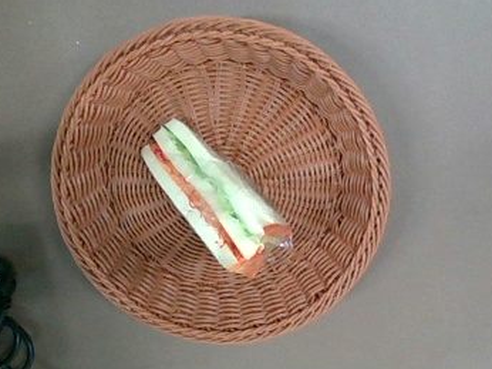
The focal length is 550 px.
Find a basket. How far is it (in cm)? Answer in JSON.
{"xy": [93, 230], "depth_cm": 50.6}
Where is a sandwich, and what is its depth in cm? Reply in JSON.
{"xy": [215, 197], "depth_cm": 44.6}
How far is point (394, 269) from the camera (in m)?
0.56
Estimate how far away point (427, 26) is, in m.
0.48
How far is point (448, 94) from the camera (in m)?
0.50
